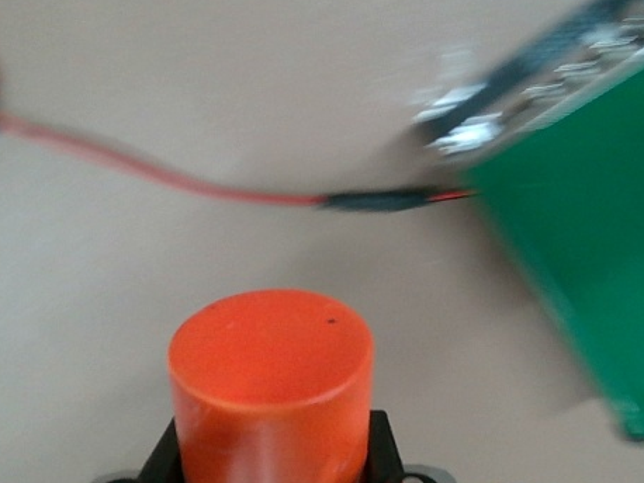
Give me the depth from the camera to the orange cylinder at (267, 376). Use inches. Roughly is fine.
4 in

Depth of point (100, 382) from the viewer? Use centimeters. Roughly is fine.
35 cm

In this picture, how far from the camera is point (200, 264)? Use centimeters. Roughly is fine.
32 cm

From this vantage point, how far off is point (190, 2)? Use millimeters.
273 mm

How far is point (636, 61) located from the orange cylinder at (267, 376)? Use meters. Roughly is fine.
0.18 m

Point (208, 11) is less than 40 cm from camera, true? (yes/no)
yes

